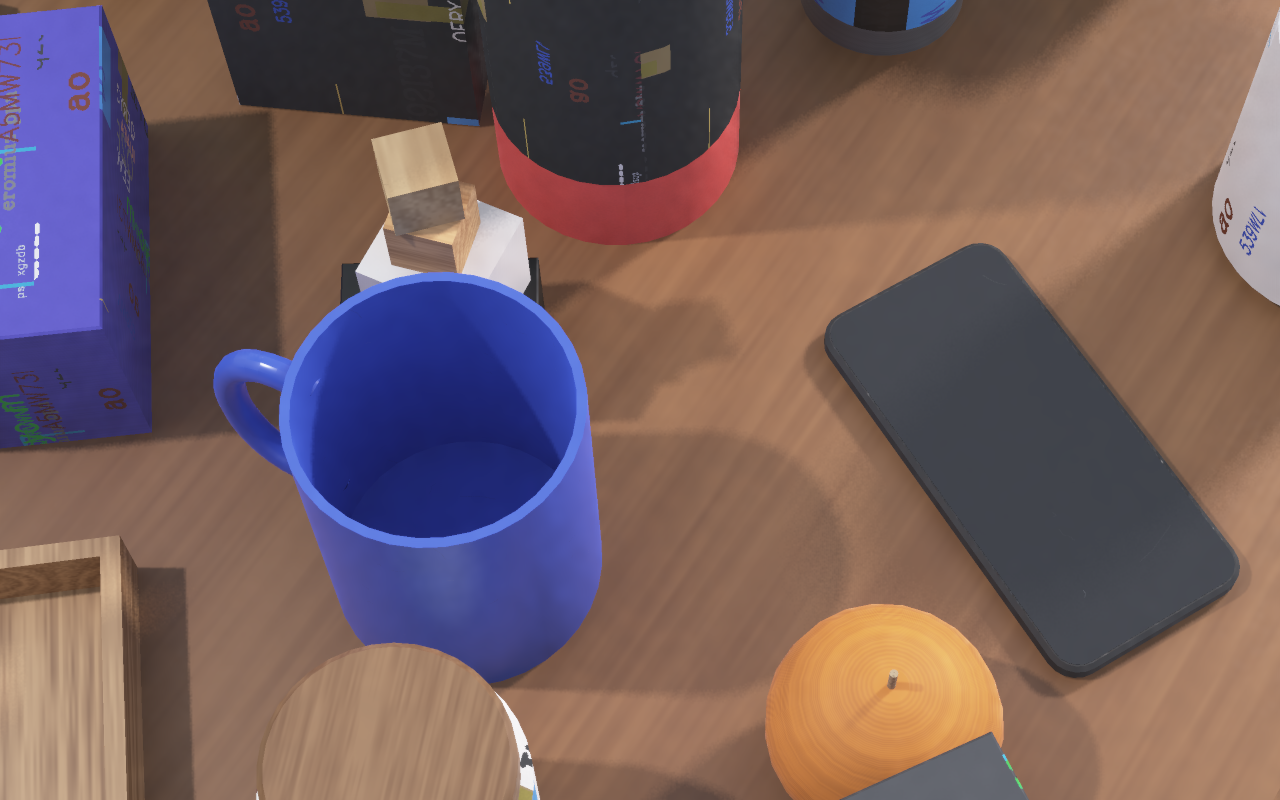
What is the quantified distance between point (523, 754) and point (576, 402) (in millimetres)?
107

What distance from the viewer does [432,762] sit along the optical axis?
2.081ft

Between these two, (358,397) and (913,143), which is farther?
(913,143)

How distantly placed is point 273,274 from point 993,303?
254mm

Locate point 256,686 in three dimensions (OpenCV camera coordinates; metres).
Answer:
(-0.125, 0.093, 0.760)

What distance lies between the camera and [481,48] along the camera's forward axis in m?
0.843

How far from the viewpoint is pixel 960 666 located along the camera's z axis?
0.693 meters

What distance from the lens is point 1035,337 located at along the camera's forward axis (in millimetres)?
802

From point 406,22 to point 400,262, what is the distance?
108 millimetres

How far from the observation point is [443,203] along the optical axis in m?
0.710

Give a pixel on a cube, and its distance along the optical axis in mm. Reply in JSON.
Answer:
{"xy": [418, 178], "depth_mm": 702}

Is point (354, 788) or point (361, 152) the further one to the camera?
point (361, 152)

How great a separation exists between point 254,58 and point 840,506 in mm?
263

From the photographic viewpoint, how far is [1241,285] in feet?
2.686

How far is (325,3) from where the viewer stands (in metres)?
0.799

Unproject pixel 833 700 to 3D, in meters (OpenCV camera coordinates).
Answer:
(0.057, 0.088, 0.686)

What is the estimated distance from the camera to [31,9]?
88.5cm

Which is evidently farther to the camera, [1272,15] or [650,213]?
[1272,15]
